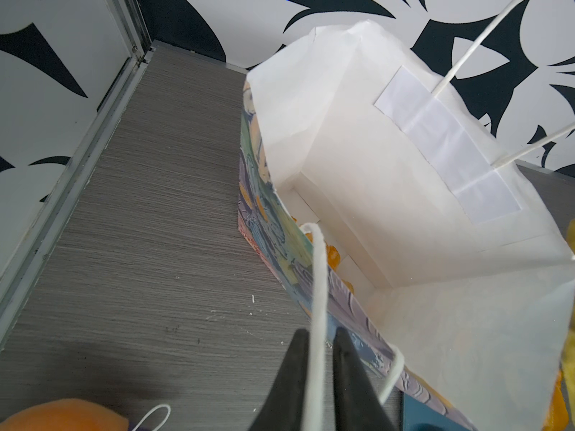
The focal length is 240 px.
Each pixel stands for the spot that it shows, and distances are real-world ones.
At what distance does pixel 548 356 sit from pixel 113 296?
1.362 feet

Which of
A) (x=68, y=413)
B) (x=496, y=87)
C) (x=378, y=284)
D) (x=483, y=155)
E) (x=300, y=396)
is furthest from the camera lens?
(x=496, y=87)

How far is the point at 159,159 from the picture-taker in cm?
39.7

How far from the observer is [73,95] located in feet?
1.341

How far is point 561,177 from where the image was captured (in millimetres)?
559

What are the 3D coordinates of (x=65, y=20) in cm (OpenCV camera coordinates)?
(-30.5, -25.5, 37.0)

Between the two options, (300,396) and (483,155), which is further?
(483,155)

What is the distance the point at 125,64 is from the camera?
0.488 meters

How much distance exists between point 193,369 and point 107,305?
12.6 centimetres

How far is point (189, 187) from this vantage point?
0.390 meters

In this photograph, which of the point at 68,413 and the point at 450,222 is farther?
the point at 68,413

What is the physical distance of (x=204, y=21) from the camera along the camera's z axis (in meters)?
0.443

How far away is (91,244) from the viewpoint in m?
0.347

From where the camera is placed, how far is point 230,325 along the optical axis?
0.338 meters

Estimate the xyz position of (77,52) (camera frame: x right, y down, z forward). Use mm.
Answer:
(-311, -230, 397)

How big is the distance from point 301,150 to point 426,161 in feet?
0.456

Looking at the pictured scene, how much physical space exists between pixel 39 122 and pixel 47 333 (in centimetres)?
25.9

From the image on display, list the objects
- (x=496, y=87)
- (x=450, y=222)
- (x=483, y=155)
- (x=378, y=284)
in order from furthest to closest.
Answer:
(x=496, y=87), (x=378, y=284), (x=450, y=222), (x=483, y=155)

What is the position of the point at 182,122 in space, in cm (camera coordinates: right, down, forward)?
(-17.2, -14.7, 42.5)

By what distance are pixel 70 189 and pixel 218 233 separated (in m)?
0.227

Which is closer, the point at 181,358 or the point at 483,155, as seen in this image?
the point at 483,155

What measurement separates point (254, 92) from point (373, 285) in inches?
12.84

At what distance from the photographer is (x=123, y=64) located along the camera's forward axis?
485 mm
